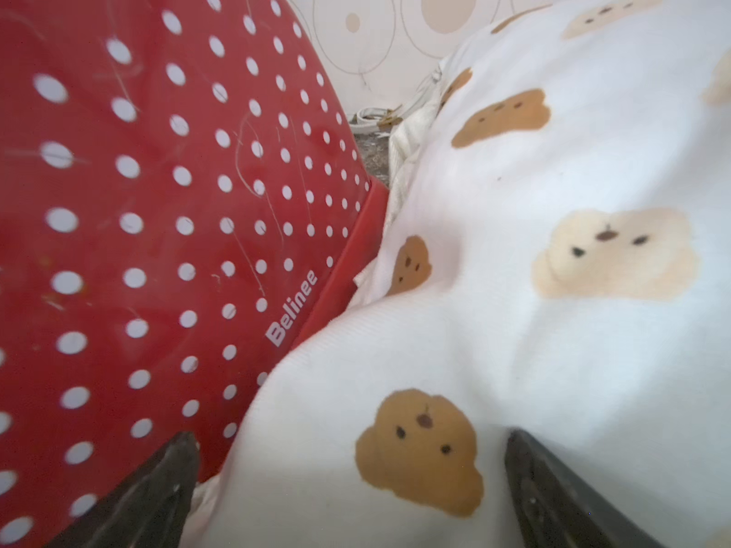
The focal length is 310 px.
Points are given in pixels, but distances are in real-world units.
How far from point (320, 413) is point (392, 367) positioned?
0.083ft

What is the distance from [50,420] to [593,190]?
0.174 metres

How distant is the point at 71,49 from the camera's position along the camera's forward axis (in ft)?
0.281

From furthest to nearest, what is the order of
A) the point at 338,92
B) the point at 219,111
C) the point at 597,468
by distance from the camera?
the point at 338,92 → the point at 219,111 → the point at 597,468

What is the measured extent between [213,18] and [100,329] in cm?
11.8

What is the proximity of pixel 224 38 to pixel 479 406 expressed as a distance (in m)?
0.158

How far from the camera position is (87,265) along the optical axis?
0.089 meters

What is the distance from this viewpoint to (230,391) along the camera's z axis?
0.133 m

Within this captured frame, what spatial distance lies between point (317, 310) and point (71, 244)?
108 millimetres

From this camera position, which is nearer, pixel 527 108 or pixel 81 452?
pixel 81 452

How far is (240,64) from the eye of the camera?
0.130 m

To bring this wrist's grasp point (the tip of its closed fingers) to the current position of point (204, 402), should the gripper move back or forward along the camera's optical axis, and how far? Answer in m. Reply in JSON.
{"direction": "forward", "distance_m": 0.028}

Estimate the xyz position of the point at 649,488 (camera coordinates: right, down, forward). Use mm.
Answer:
(58, 41, 65)

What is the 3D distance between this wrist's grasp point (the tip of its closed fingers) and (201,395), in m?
0.068

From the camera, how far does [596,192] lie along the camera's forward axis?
96 millimetres

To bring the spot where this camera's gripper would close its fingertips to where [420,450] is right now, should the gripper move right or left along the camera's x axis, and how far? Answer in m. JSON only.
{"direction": "right", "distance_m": 0.018}

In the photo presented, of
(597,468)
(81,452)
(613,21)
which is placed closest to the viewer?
(597,468)

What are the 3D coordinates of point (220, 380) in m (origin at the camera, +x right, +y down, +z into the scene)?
(-0.062, 0.043, 0.128)

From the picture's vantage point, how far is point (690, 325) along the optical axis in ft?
0.231

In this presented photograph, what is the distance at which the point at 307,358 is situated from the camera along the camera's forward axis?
99mm

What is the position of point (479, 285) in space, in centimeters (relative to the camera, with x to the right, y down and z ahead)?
(3.3, 0.3, 9.2)

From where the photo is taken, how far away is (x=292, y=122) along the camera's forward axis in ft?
0.511

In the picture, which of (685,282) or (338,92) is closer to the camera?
(685,282)

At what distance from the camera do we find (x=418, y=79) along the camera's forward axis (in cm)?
39.6

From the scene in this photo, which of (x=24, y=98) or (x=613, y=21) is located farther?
(x=613, y=21)

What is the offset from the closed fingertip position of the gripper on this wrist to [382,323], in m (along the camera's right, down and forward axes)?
(0.009, -0.036, 0.001)

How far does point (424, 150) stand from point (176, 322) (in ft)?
0.460
